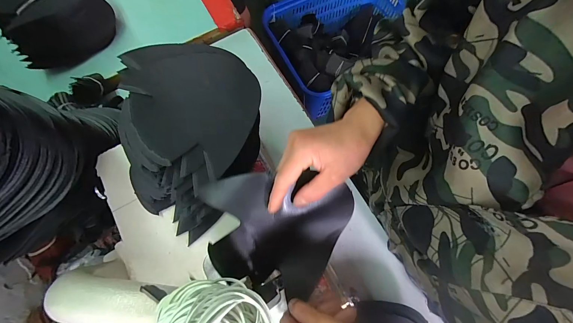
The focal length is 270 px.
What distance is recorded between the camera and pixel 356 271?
0.469 meters

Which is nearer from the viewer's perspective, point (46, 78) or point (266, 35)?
point (46, 78)

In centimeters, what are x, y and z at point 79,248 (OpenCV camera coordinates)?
(-34.9, 14.6, 45.2)

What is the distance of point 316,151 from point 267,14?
1114 millimetres

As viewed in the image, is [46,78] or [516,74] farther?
[46,78]

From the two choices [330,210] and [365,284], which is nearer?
[330,210]

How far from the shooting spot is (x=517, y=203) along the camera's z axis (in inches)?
8.27

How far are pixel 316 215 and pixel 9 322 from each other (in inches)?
17.36

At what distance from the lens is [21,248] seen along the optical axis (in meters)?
0.349

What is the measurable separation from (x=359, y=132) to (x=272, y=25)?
3.512 feet

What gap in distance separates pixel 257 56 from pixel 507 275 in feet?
1.867

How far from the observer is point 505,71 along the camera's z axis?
0.663ft

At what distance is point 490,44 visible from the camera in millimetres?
240

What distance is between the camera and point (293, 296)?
1.102ft

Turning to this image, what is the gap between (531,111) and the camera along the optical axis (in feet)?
0.630

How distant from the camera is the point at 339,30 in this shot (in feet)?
4.852

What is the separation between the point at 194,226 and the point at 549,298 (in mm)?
346

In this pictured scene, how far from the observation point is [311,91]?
1.075m

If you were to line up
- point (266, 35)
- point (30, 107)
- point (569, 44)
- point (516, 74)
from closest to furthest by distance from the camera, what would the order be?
point (569, 44) < point (516, 74) < point (30, 107) < point (266, 35)

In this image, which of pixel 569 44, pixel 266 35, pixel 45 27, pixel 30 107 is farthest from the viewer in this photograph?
pixel 266 35

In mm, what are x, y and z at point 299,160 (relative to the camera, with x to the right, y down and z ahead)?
(12, -1, 263)

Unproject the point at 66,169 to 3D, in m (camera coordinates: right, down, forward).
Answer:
(-0.257, 0.009, 0.314)

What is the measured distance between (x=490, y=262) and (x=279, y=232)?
0.673 ft
